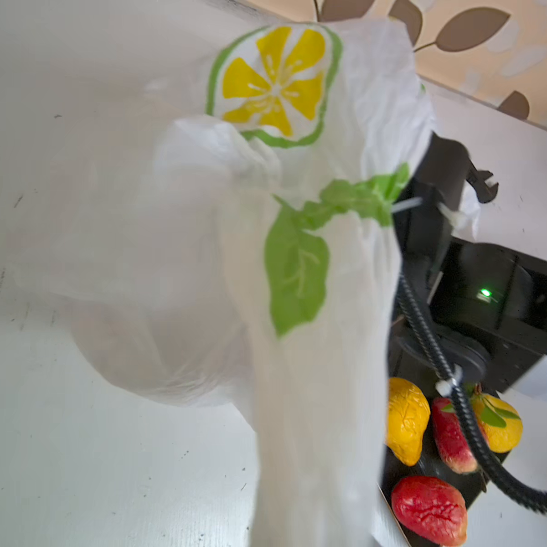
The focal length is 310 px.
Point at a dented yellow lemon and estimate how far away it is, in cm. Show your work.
Pixel: (408, 403)
Edge pixels: (405, 464), (410, 382)
Size in the image = sqrt((410 - 405)^2 + (464 - 382)^2) = 82 px
Actual size ≈ 7.8 cm
Distance = focal length * actual size / size in the image = 310 * 7.8 / 82 = 29.5 cm
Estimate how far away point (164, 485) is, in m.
0.256
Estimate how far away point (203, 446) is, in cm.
27.4
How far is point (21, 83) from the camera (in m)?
0.301
